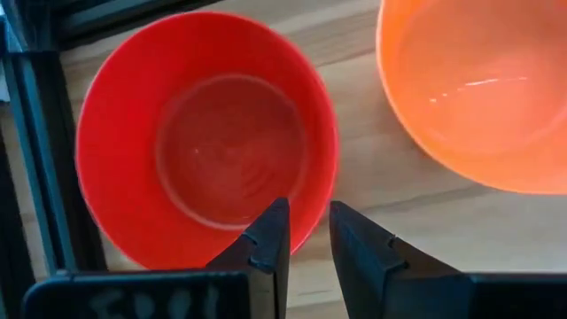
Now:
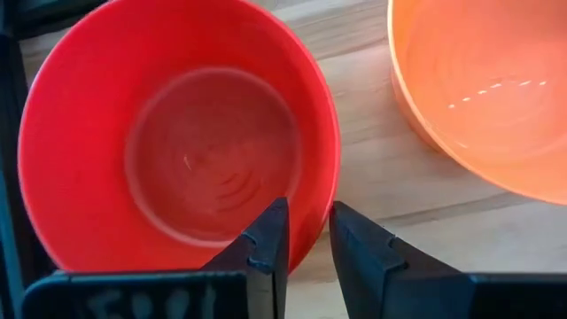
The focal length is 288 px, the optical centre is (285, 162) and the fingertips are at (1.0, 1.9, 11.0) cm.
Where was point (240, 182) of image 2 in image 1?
[255, 173]
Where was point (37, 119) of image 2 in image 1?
[90, 126]
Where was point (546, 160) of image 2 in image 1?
[520, 152]
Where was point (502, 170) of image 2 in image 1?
[478, 163]
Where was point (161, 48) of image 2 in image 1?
[184, 61]
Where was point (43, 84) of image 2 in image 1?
[93, 98]
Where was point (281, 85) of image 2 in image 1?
[287, 91]
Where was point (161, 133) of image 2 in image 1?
[184, 132]
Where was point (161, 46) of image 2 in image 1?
[184, 59]
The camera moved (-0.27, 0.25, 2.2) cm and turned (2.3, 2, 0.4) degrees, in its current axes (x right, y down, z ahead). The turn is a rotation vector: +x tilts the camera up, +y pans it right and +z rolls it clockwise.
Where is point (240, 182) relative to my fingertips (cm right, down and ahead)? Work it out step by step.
In image 1: (255, 173)
Lens distortion: small
With the camera's turn undone = (255, 173) rotated by (-2.3, -2, -0.4) degrees = (245, 185)
Parallax in x = 245 - 240 = 5 px, too small to triangulate
Depth by eye: about 14.2 cm
Right of the camera = (x - centre x) * depth / focal length = (240 - 285) * 14.2 / 288 = -2.2 cm
Down from the camera = (y - centre y) * depth / focal length = (182 - 162) * 14.2 / 288 = 1.0 cm
Offset = (right, down, depth) - fingertips = (-2.2, 1.0, 14.2) - (1.0, 1.9, 11.0) = (-3.2, -0.9, 3.2) cm
If I closed now, would that point be between the fingertips? no
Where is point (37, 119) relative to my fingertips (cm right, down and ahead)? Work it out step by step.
In image 1: (90, 126)
Lens distortion: small
With the camera's turn undone = (90, 126) rotated by (-2.3, -2, -0.4) degrees = (76, 138)
Parallax in x = 76 - 37 = 39 px
Pixels from centre = 76 - 285 = -209 px
Depth = (focal length * move right - pixels from centre * move ahead) / parallax = (288 * (-0.27) - (-209) * 2.2) / 39 = (-77.76 - (-459.8)) / 39 = 382.04 / 39 = 9.8 cm
Right of the camera: about -8.6 cm
Down from the camera: about -1.5 cm
Offset = (right, down, depth) - fingertips = (-8.6, -1.5, 9.8) - (1.0, 1.9, 11.0) = (-9.6, -3.4, -1.2) cm
If I closed now, would that point be between the fingertips? no
